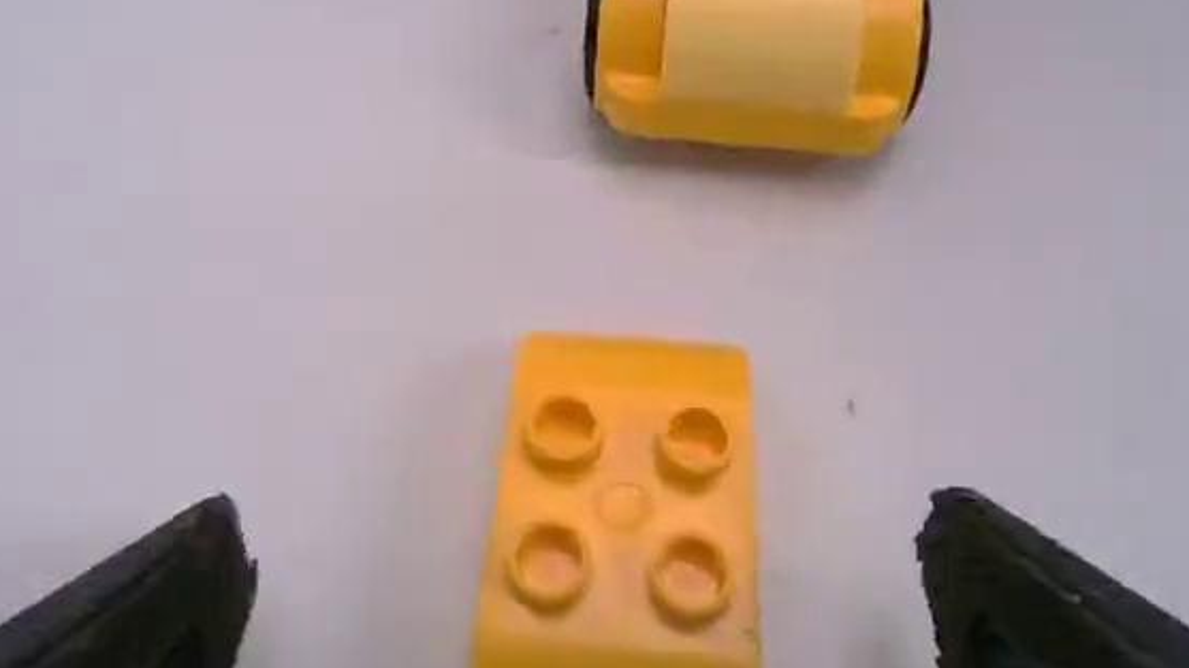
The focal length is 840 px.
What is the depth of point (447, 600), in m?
0.113
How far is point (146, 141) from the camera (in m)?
0.164
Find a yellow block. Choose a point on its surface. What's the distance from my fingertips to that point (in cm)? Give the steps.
Where the fingertips would meet: pixel (588, 538), depth ~ 9.5 cm
Yellow block: pixel (620, 613), depth ~ 9.1 cm
Forward = object depth - fingertip depth = 9.1 - 9.5 = -0.4 cm
Right of the fingertips ~ 0.3 cm
Down from the fingertips ~ 0.7 cm
Total distance = sqrt(forward**2 + right**2 + down**2) = sqrt((-0.4)**2 + 0.3**2 + 0.7**2) = 0.9 cm
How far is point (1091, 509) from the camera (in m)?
0.121
